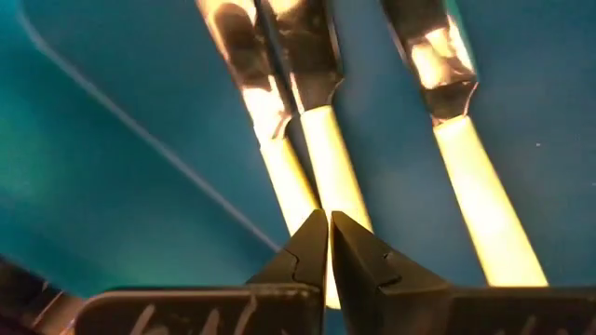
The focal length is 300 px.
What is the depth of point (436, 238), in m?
0.13
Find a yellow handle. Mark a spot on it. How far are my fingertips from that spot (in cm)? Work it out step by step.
Where the fingertips would meet: pixel (328, 223), depth ≈ 11.0 cm
Yellow handle: pixel (507, 257), depth ≈ 10.5 cm
Ahead = object depth - fingertip depth = 10.5 - 11.0 = -0.5 cm
Right of the fingertips ≈ 6.3 cm
Down from the fingertips ≈ 1.2 cm
Straight-line distance = sqrt(ahead^2 + right^2 + down^2) = sqrt((-0.5)^2 + 6.3^2 + 1.2^2) = 6.4 cm
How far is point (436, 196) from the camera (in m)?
0.12
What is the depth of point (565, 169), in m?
0.10
